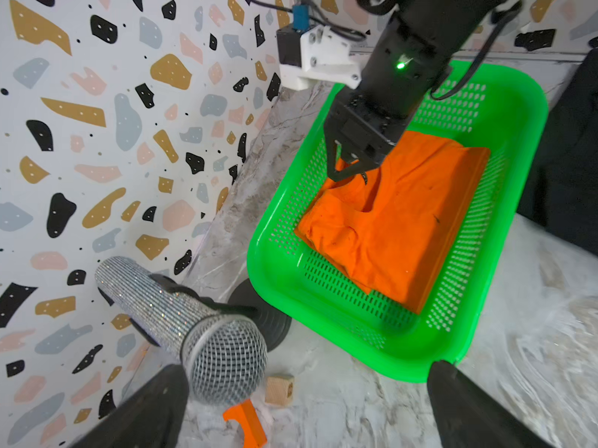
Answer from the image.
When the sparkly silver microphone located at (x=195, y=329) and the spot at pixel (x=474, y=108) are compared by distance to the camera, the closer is the sparkly silver microphone located at (x=195, y=329).
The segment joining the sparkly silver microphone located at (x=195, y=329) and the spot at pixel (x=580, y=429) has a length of 40 centimetres.
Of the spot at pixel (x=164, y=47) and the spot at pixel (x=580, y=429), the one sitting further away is the spot at pixel (x=164, y=47).
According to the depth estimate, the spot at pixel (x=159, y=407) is 8 centimetres from the camera.
